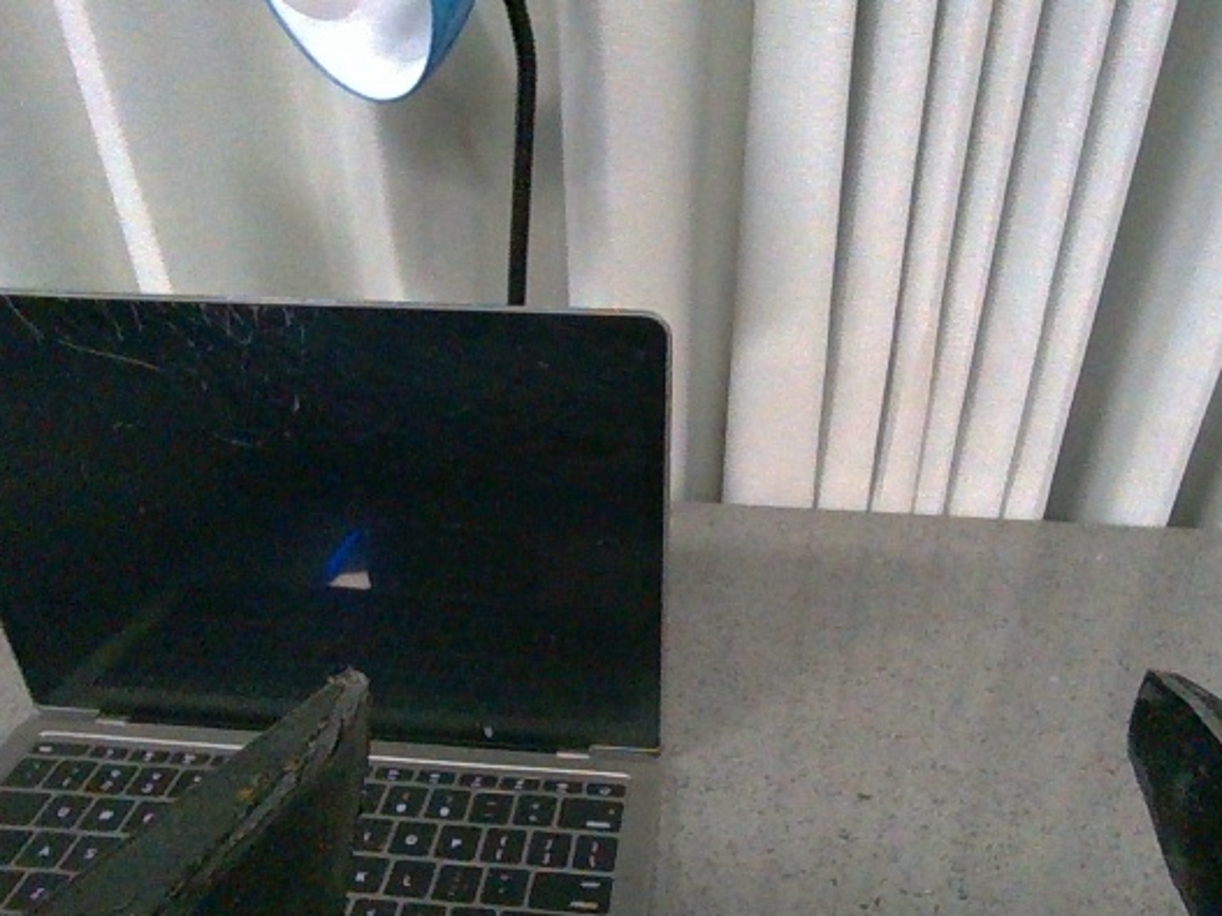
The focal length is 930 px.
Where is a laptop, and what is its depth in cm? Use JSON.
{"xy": [226, 504], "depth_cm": 37.2}
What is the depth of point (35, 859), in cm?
37.3
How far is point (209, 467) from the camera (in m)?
0.36
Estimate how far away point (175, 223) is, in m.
0.55
